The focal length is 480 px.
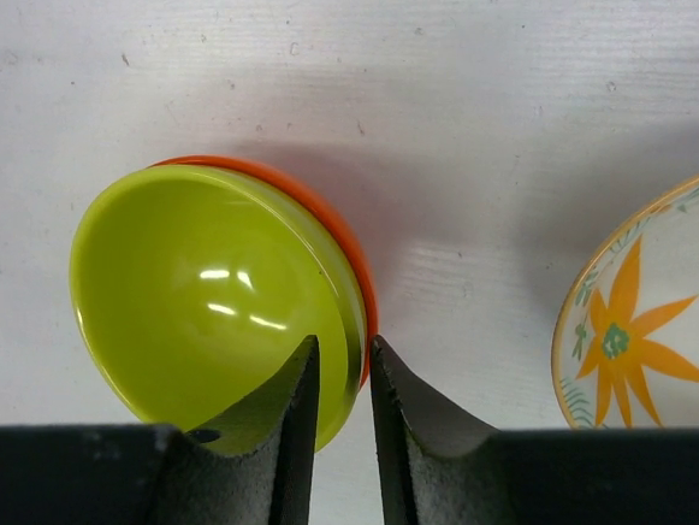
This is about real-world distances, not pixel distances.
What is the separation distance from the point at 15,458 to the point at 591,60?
7.18 inches

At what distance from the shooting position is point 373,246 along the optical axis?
203mm

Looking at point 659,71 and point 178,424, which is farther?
point 178,424

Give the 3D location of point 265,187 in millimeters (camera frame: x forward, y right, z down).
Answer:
(141, -25, -22)

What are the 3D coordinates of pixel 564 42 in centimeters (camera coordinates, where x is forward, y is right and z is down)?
(15.8, 7.2, -7.3)

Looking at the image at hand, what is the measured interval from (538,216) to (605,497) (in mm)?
164

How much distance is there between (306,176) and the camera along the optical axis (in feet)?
0.652

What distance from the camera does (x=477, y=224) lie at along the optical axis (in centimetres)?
18.9

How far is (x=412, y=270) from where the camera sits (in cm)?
20.3

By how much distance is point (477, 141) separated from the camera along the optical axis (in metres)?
0.177

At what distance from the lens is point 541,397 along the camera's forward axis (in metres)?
0.211

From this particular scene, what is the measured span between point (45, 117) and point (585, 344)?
0.248 meters

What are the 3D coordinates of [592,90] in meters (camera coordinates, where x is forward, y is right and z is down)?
(0.162, 0.083, -0.058)

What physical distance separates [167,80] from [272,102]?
0.047 meters

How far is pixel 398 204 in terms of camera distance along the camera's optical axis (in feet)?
0.634

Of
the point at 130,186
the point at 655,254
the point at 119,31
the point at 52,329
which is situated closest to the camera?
the point at 130,186

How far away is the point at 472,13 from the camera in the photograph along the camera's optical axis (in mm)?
162

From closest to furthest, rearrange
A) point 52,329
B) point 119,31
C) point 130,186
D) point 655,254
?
point 130,186 → point 655,254 → point 119,31 → point 52,329

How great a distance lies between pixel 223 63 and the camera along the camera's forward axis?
0.621 ft

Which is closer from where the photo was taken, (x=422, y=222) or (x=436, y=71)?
(x=436, y=71)

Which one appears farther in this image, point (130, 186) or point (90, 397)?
point (90, 397)

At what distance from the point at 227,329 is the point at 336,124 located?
0.095 meters

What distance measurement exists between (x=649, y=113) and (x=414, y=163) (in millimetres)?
81
